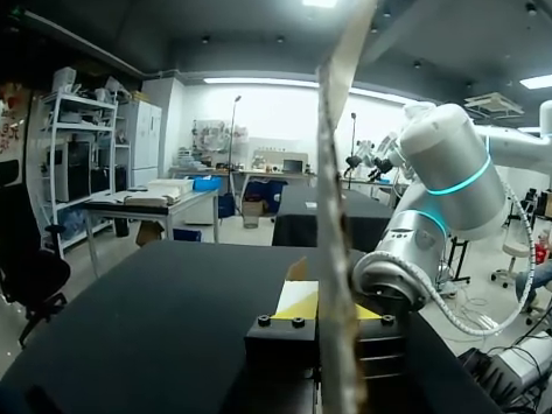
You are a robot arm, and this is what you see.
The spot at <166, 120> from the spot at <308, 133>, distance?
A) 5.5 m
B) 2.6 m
B) 2.6 m
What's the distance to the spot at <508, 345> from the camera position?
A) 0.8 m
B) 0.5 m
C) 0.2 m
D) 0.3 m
A) 0.8 m
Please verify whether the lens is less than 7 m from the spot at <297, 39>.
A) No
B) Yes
B) Yes
